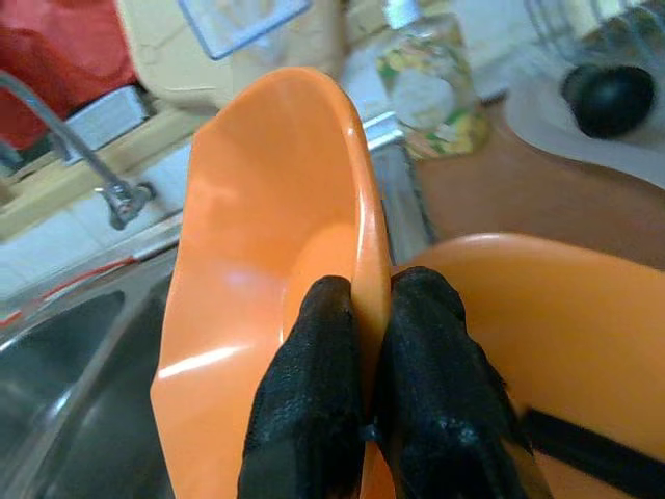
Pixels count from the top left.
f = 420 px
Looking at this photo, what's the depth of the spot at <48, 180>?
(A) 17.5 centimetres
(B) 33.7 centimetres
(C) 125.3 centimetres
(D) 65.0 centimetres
D
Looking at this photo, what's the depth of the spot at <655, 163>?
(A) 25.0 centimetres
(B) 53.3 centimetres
A
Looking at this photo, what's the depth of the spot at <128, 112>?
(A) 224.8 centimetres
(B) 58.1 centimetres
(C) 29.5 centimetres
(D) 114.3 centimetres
B
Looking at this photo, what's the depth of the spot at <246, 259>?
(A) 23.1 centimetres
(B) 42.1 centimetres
A
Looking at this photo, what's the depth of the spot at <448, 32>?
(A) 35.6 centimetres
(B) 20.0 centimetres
A
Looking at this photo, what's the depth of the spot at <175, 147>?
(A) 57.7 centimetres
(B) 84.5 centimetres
A
